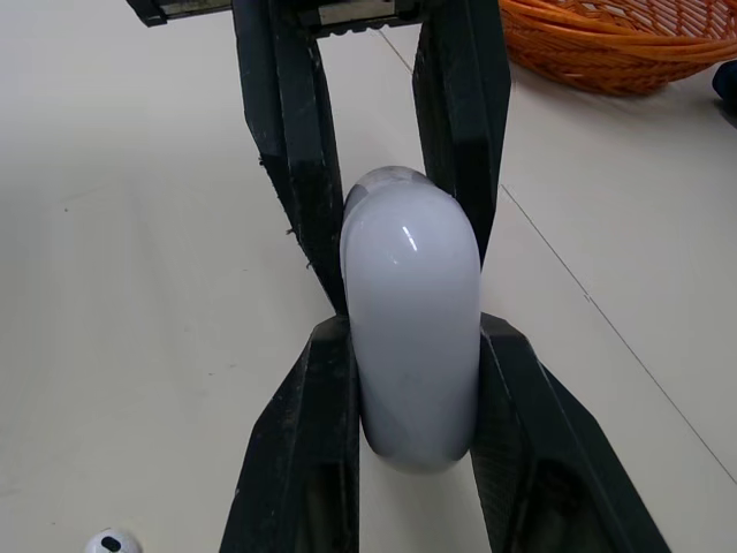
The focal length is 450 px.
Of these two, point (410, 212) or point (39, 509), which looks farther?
point (39, 509)

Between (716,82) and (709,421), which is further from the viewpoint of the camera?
(716,82)

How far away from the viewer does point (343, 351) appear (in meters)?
0.074

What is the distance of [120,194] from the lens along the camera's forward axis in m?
0.258

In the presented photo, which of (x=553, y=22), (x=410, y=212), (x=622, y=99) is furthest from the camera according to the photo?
(x=622, y=99)

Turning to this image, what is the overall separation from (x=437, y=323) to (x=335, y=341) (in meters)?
0.019

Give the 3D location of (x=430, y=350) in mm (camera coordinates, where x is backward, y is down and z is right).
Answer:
(-67, 11, 9)

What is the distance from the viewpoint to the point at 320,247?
8.6cm

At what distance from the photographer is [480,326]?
0.256ft

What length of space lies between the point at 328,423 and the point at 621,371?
22.8 centimetres

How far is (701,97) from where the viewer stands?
1.444ft

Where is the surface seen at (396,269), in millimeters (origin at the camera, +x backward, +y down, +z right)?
(-65, -2, 4)

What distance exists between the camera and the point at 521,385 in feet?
0.212

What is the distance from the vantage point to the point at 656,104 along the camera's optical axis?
419 mm

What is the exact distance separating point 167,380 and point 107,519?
0.056m

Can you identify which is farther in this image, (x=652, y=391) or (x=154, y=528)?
(x=652, y=391)

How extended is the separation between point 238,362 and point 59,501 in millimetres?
82

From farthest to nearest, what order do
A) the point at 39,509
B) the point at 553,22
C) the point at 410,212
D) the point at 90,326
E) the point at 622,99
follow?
the point at 622,99 > the point at 553,22 > the point at 90,326 > the point at 39,509 > the point at 410,212

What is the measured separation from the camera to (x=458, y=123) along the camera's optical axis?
0.276ft

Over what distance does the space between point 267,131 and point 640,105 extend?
1.465ft

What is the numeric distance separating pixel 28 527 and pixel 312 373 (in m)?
0.164

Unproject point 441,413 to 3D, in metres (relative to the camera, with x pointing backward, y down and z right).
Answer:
(-0.071, 0.021, 0.011)

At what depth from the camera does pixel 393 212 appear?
0.069m
